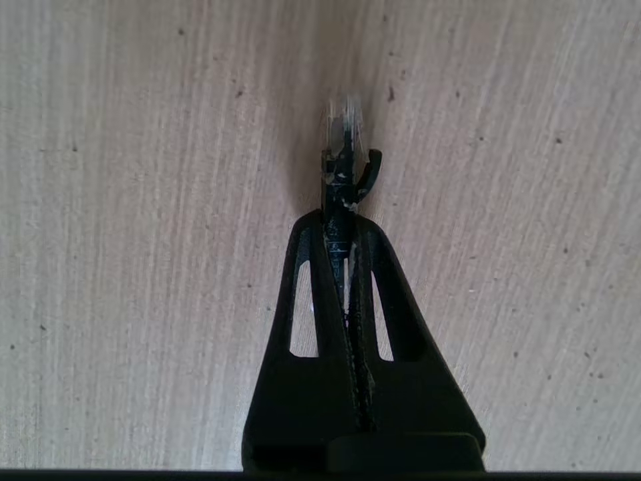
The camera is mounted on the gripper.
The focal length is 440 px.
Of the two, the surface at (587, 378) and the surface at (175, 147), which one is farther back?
surface at (587, 378)
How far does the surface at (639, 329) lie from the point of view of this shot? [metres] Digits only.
0.147
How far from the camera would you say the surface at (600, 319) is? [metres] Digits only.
0.145
